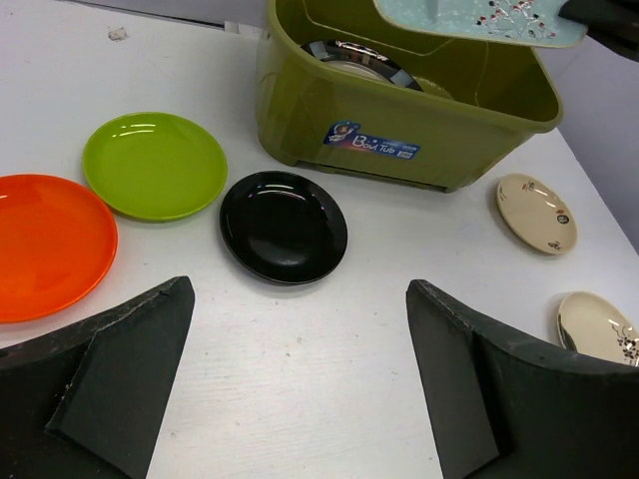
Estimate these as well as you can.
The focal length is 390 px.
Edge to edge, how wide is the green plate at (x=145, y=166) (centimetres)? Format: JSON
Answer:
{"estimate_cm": 15.0}
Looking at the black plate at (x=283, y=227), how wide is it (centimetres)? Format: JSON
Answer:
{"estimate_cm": 15.0}
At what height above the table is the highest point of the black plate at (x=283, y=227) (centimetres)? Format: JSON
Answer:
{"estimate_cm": 1.6}
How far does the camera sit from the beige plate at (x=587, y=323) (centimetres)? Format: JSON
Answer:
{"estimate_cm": 54.6}
